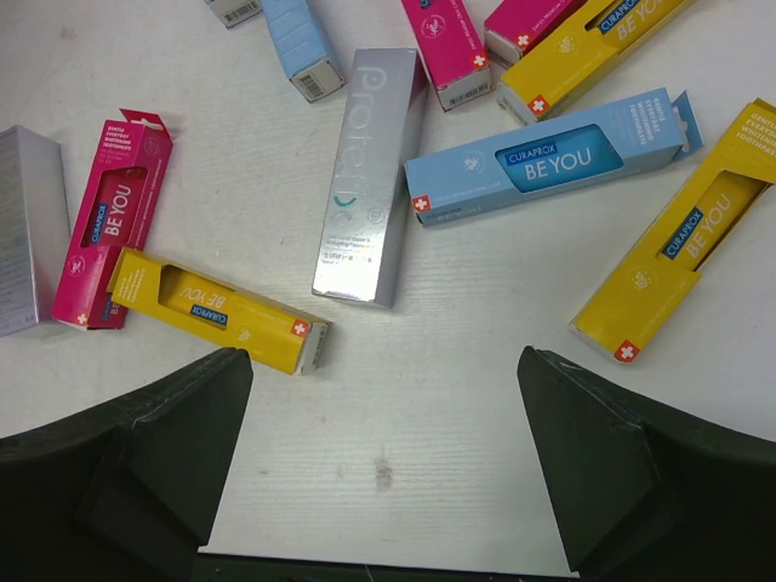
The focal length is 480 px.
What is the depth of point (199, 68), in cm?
39.4
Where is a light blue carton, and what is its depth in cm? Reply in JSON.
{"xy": [552, 158], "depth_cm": 28.9}
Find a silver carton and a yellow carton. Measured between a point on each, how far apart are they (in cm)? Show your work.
Silver carton: at (370, 176), depth: about 30.2 cm
Yellow carton: at (679, 255), depth: about 26.0 cm
Offset across the image: about 17.9 cm
Depth offset = 30.2 - 26.0 = 4.2 cm
Straight-line distance = sqrt(offset across the image^2 + depth offset^2) = sqrt(17.9^2 + 4.2^2) = 18.4 cm
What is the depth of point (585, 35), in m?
0.28
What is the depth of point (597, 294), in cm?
26.8
